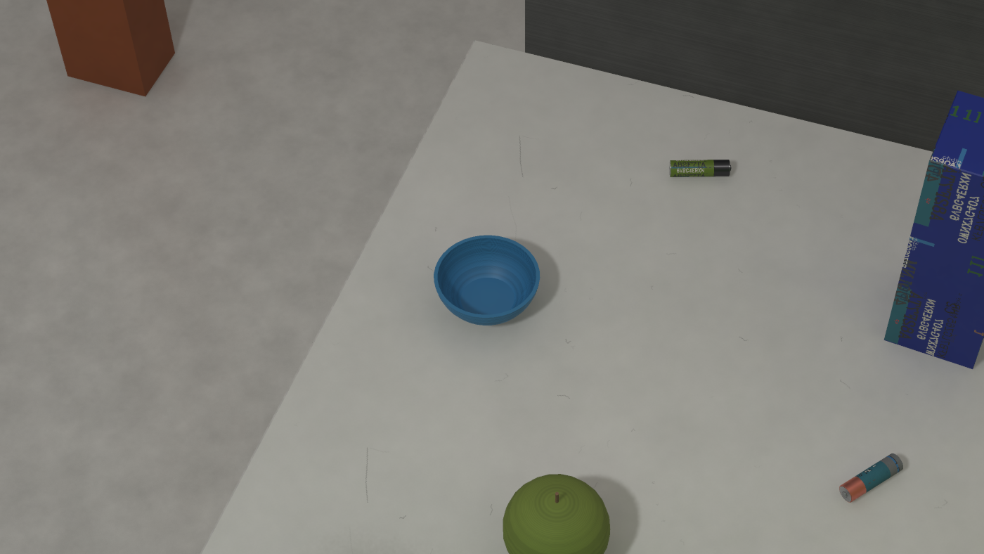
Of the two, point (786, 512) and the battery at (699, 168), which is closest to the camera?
point (786, 512)
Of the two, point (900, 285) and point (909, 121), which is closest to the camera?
point (900, 285)
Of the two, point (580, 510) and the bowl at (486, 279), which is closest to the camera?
point (580, 510)
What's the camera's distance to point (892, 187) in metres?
It's about 1.51 m away.
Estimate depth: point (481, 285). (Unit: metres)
That's 1.45 m.
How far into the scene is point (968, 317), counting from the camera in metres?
Around 1.35 m.
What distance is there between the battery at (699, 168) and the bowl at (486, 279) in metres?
Roughly 0.21 m.
